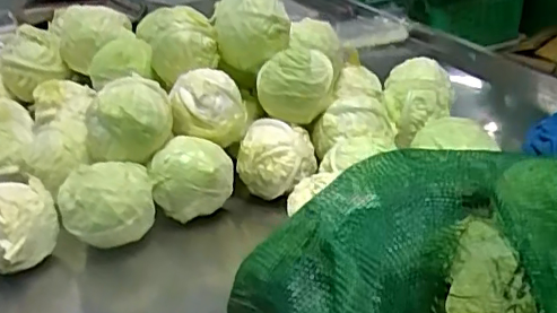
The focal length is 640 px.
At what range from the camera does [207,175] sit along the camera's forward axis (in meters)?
0.95

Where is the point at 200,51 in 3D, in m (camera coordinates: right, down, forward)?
(-0.144, -0.195, 1.201)

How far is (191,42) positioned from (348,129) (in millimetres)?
352

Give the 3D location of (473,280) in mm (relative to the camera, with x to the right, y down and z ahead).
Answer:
(185, 117, 594)

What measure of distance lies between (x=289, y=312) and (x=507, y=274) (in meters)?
0.21

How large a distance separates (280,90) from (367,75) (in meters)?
0.33

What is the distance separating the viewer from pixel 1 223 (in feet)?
2.91

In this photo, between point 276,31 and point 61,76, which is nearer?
point 276,31

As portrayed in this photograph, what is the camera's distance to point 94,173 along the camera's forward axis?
0.92 m

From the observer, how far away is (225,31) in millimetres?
1258

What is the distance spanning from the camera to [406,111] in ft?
3.68

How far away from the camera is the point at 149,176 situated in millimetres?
983

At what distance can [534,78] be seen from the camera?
1691mm

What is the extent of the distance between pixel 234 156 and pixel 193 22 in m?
0.34

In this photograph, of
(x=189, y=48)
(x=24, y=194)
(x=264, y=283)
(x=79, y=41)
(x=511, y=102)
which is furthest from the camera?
(x=511, y=102)

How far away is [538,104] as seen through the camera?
166.0cm

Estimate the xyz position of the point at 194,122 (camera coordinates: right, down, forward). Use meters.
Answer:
(-0.138, -0.056, 1.069)

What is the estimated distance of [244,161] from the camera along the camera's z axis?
1035 millimetres

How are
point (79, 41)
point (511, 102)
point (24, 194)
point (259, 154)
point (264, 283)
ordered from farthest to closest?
point (511, 102) → point (79, 41) → point (259, 154) → point (24, 194) → point (264, 283)

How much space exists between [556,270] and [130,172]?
626mm

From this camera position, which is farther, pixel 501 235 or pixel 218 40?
pixel 218 40

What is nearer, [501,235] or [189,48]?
[501,235]

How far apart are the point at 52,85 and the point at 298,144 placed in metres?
0.66
